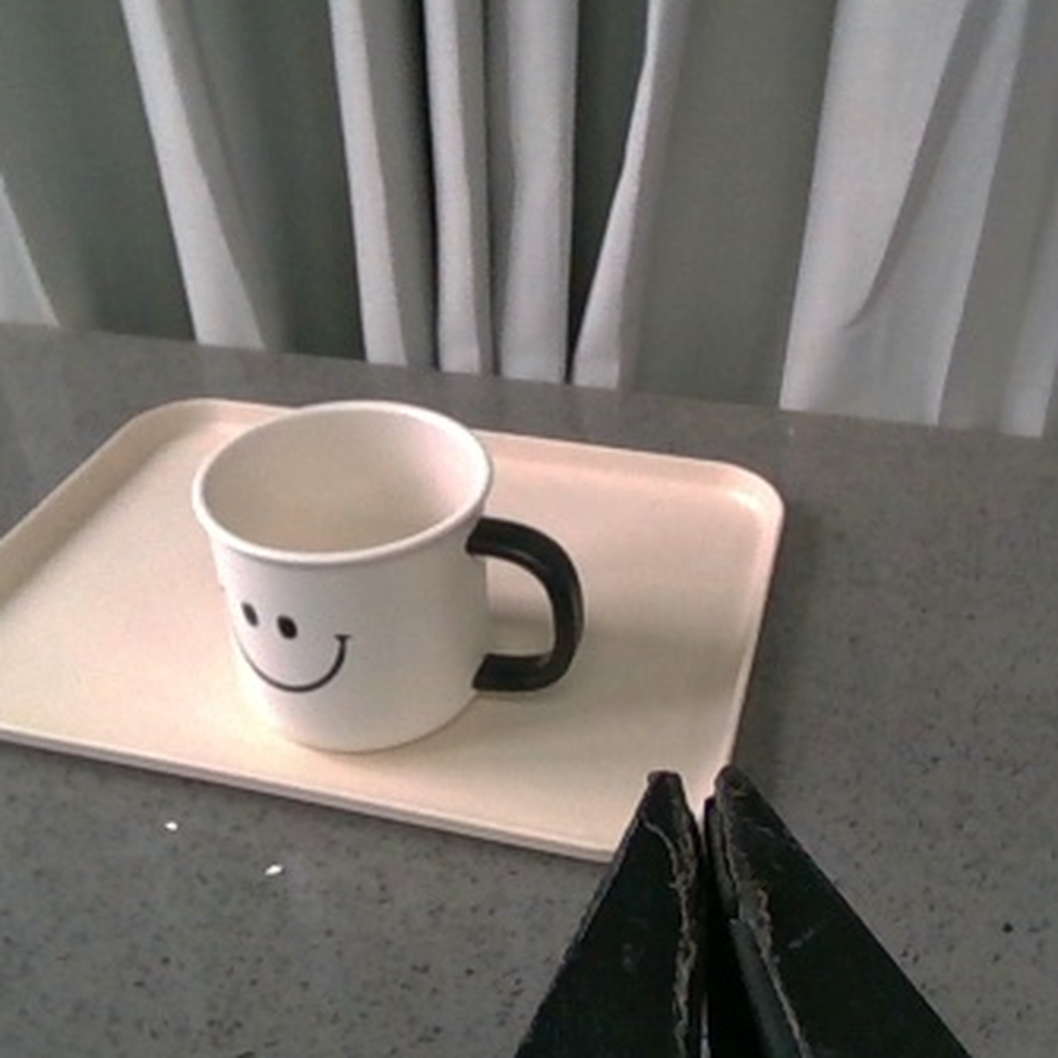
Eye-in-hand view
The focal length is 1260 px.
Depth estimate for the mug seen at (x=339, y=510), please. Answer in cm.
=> 45 centimeters
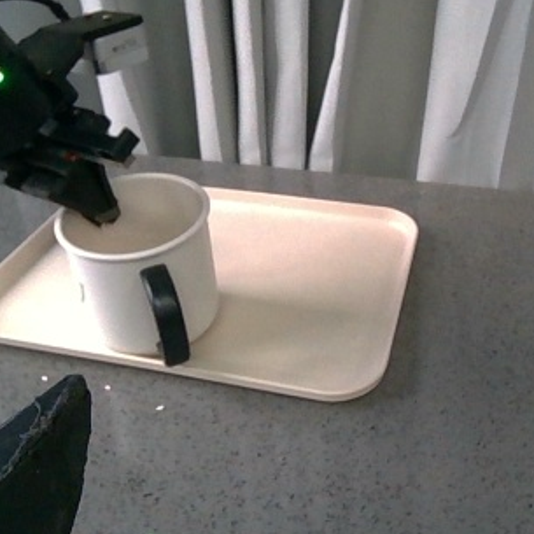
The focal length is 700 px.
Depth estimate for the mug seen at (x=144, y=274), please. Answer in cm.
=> 41 centimeters
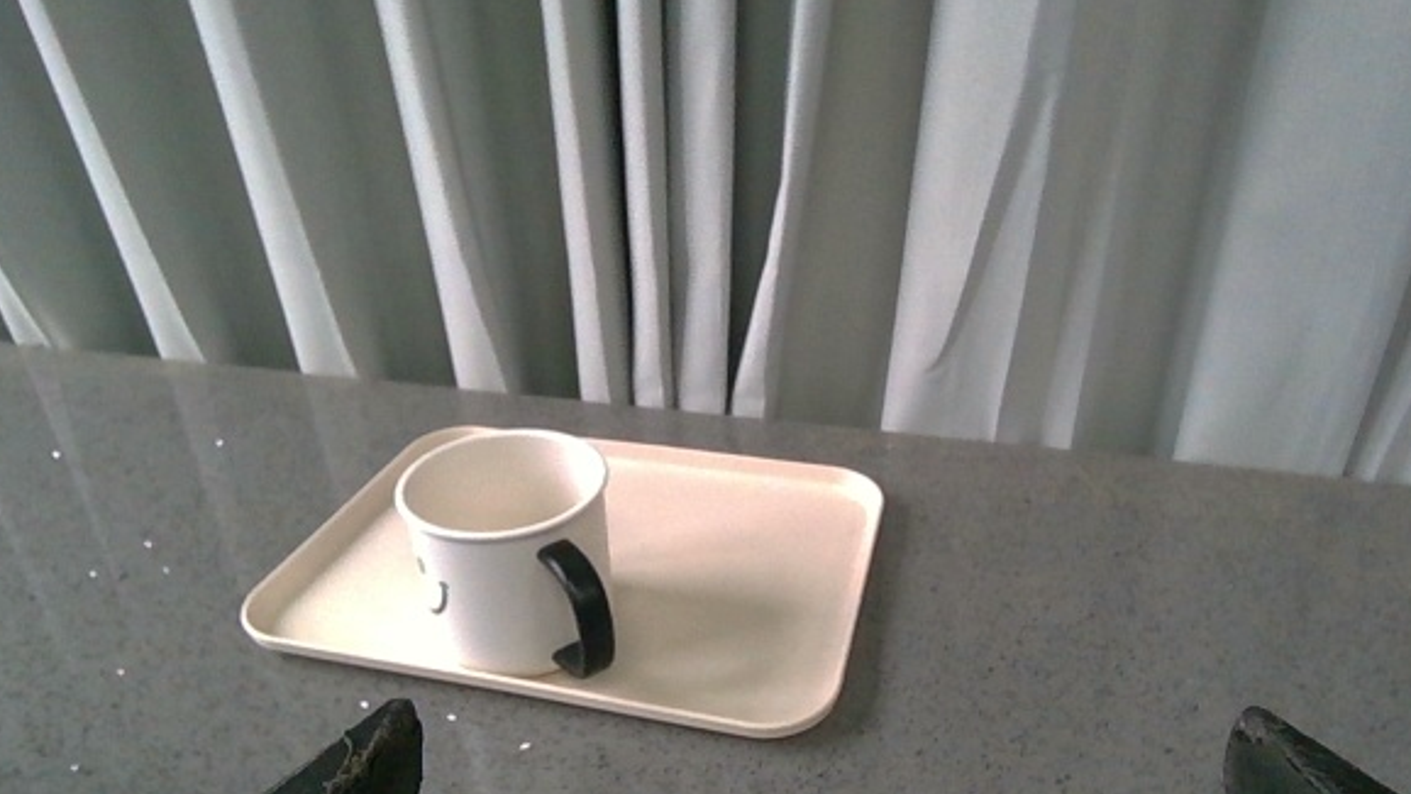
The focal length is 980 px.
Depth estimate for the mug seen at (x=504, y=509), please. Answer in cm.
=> 49 centimeters
